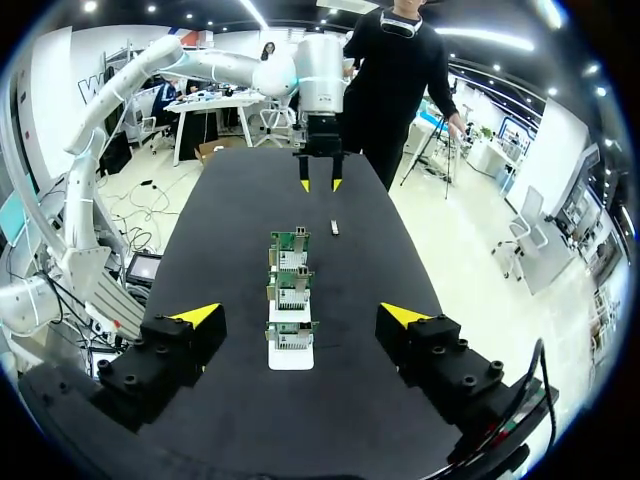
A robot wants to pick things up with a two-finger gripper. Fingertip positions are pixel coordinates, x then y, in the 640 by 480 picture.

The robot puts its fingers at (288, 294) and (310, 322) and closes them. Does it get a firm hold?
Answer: No

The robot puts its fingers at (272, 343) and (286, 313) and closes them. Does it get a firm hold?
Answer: Yes

